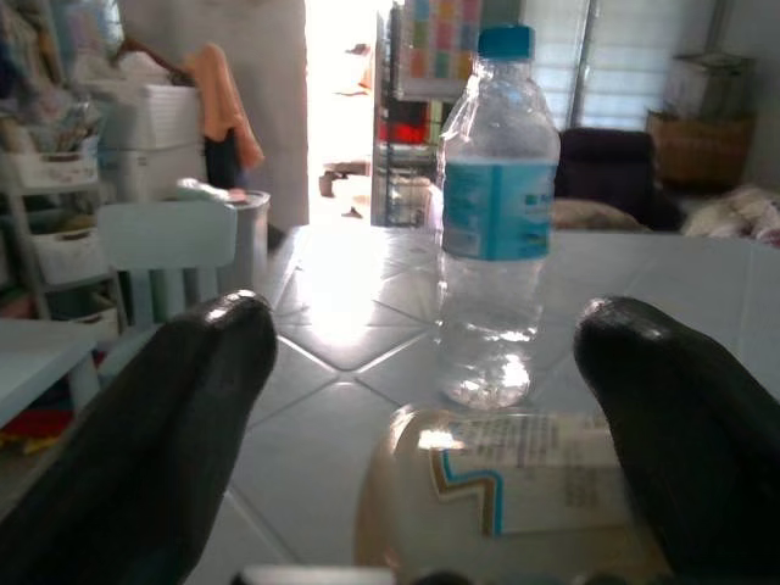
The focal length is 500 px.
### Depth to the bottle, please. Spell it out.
Eleven inches

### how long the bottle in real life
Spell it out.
Nine inches

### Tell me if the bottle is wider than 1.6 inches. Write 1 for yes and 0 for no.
1

